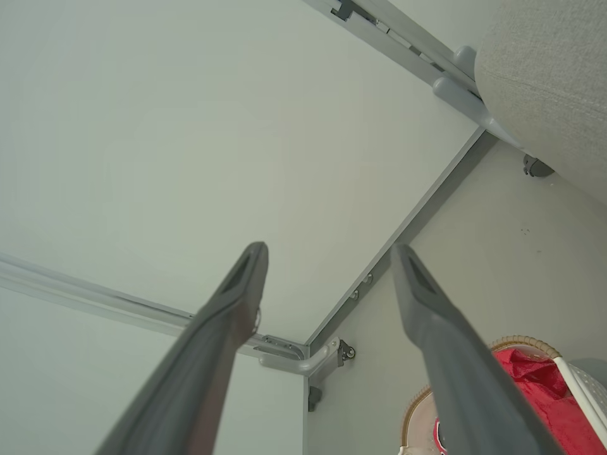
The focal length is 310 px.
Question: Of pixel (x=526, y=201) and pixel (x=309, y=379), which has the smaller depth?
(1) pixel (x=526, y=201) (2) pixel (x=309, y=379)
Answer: (1)

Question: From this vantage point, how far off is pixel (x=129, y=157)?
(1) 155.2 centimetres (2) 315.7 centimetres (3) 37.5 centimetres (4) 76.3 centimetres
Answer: (4)

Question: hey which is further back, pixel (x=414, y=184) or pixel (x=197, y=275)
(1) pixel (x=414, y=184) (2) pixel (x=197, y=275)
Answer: (2)

